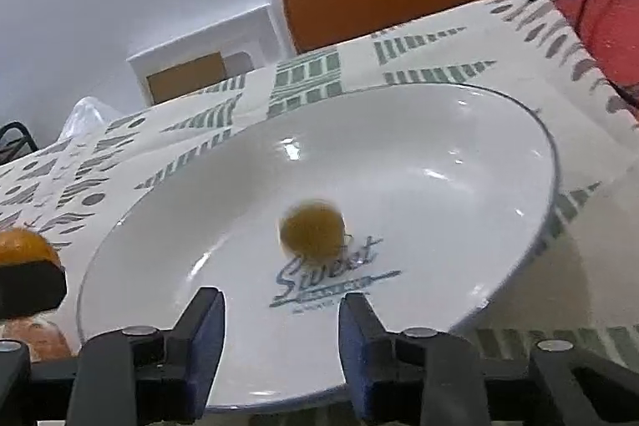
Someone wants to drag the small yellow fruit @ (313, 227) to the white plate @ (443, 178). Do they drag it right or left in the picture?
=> right
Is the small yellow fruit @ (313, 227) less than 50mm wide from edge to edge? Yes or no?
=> yes
